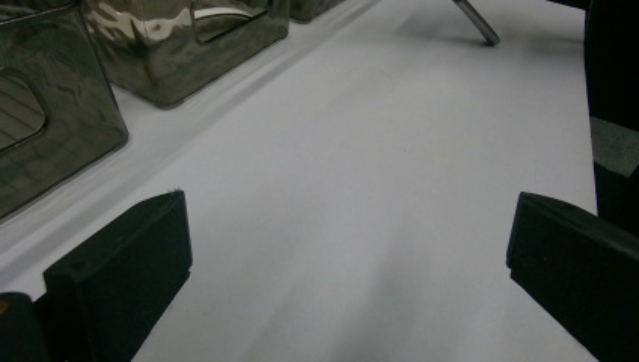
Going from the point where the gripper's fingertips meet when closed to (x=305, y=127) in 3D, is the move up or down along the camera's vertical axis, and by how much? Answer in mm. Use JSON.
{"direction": "up", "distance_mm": 42}

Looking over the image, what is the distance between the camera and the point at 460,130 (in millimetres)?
230

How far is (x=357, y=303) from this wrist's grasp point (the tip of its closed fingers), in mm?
55

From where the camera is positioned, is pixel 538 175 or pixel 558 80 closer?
pixel 538 175

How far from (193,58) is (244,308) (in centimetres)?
15.9

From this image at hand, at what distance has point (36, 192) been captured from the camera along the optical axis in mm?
154

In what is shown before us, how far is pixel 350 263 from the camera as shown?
154mm

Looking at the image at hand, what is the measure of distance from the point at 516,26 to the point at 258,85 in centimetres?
31.9

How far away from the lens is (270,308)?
5.35 inches

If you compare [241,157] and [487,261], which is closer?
[487,261]

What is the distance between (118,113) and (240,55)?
0.105 meters

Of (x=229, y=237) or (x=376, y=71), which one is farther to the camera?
(x=376, y=71)

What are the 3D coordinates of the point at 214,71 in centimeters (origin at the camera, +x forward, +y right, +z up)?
(23.1, -7.3, 7.7)

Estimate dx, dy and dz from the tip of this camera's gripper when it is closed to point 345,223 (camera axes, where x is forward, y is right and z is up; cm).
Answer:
(5.6, 0.4, -1.6)

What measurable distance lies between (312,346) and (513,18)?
1.433 feet

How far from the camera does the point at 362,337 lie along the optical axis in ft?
0.432

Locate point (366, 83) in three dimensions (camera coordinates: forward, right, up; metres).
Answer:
(0.259, 0.039, 0.077)

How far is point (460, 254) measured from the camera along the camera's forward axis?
162 mm

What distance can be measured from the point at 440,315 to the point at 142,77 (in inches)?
8.31

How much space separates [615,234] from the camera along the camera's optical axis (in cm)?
6.3

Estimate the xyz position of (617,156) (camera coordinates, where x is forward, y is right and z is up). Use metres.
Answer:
(0.929, 0.859, 0.069)

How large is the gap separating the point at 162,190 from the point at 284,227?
0.222 ft

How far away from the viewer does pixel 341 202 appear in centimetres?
17.7

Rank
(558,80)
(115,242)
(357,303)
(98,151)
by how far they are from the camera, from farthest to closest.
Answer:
(558,80) > (98,151) > (357,303) > (115,242)

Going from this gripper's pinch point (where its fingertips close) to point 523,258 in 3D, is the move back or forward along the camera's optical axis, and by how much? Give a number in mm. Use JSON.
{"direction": "back", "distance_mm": 34}

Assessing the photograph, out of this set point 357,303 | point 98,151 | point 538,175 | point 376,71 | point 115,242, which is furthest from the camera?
point 376,71

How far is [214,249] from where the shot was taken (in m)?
0.152
